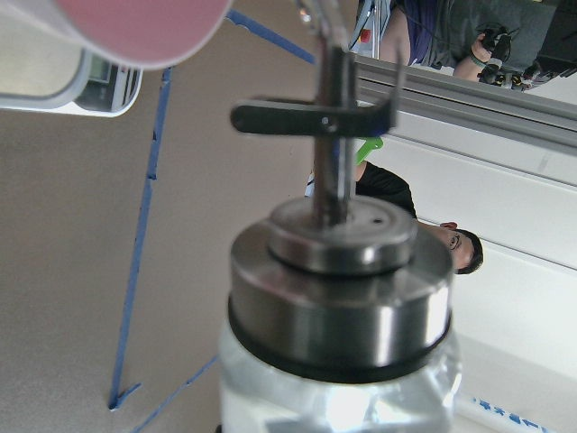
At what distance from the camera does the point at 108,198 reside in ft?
0.894

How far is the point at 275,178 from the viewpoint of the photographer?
54.3cm

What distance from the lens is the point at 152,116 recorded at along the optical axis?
0.287 m

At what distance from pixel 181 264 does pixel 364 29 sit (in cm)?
76.5

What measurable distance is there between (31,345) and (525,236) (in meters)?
2.547

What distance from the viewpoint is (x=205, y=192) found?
1.268ft

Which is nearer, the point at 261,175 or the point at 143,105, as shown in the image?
the point at 143,105

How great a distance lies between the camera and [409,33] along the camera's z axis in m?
1.407

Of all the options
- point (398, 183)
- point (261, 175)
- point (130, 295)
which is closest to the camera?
point (130, 295)

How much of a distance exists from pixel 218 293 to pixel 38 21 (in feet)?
1.432

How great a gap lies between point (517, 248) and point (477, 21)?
1417 mm

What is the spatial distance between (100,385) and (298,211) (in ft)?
0.802

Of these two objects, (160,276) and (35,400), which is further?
(160,276)

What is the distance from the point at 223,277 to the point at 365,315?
0.349m

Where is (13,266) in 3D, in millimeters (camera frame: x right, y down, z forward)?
(-147, 28, 222)

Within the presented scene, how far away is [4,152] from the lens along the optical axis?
19.6 centimetres

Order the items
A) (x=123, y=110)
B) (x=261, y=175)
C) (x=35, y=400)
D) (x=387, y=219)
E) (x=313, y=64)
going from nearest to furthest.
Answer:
1. (x=387, y=219)
2. (x=123, y=110)
3. (x=35, y=400)
4. (x=261, y=175)
5. (x=313, y=64)

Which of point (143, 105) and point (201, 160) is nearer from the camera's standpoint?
point (143, 105)

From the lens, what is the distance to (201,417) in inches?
22.86

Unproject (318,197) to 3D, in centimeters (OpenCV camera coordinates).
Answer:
(1.3, -0.8, 18.9)

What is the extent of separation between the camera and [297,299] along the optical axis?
6.39 inches

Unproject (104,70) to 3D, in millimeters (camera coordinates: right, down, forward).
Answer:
(-93, -72, 208)

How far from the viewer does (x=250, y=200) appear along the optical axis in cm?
48.9
